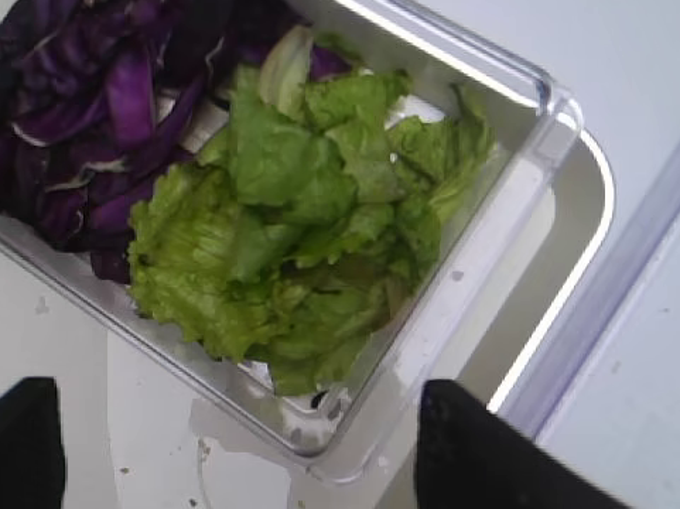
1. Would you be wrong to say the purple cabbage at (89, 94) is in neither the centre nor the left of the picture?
yes
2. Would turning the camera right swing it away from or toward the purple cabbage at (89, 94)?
away from
